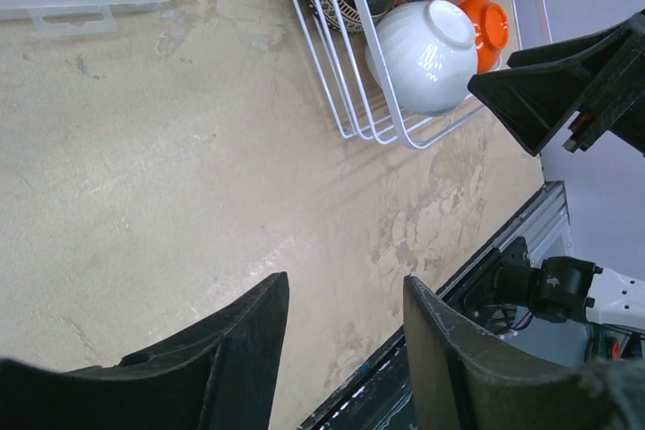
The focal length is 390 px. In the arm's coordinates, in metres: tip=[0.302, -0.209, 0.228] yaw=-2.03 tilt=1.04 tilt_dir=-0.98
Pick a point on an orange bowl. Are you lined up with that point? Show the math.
Orange bowl: at (494, 44)
Going straight down, the gripper lands at: (181, 246)
Error right in the picture ≈ 0.317 m
Error up in the picture ≈ 0.230 m
Picture right, in the arm's axes = (cos(yaw), sin(yaw)) = (cos(-2.03), sin(-2.03)) = (-0.443, -0.896)
Picture up, in the arm's axes = (-sin(yaw), cos(yaw)) = (0.896, -0.443)
Move = error right · picture right + error up · picture up = 0.317 · (-0.443, -0.896) + 0.230 · (0.896, -0.443) = (0.066, -0.386) m
Goal = tip + move = (0.302, -0.209) + (0.066, -0.386) = (0.368, -0.595) m
Distance to move = √(0.066² + (-0.386)²) = 0.392 m
Lined up (within 0.02 m)? 0.392 ≥ 0.02, so no
